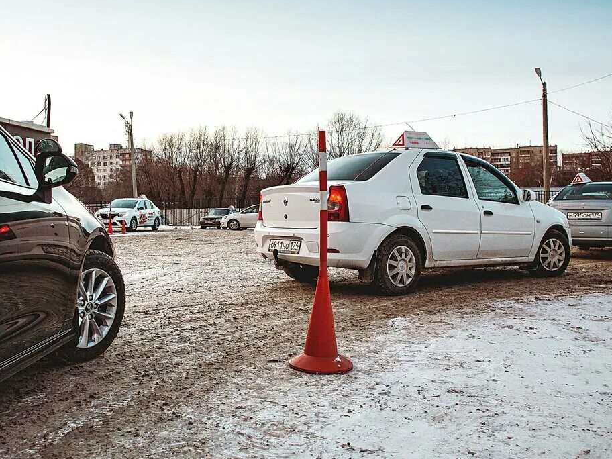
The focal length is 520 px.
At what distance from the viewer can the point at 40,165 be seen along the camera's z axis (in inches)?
107

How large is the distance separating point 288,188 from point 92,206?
32.6m

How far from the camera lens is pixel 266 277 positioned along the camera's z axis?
25.2ft

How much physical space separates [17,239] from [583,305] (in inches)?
212

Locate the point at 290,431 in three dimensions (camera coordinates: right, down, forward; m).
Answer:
(-0.07, 0.95, 2.45)

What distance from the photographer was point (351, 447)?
231 cm

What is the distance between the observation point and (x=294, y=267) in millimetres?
6861

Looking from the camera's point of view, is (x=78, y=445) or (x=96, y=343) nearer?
(x=78, y=445)

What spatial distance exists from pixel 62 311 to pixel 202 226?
30.1 m

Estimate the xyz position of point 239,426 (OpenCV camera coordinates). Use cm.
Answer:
(-32, 94, 248)

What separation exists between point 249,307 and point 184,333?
1220 mm

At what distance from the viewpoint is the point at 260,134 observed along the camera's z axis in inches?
2129

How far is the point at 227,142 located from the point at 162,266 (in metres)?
46.4

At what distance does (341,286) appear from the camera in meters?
6.82

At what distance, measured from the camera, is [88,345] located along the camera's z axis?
333 cm

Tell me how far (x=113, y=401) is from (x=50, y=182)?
1242 mm

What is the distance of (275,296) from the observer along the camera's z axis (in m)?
6.04

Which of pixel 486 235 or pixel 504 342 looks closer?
pixel 504 342

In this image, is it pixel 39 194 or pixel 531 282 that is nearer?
pixel 39 194

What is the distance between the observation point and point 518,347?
3972 millimetres

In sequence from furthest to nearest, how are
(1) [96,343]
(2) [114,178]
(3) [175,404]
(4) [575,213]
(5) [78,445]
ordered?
(2) [114,178] > (4) [575,213] > (1) [96,343] > (3) [175,404] > (5) [78,445]

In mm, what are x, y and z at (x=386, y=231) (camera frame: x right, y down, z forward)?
(869, 24, 5774)

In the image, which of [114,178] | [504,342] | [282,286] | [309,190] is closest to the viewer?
[504,342]
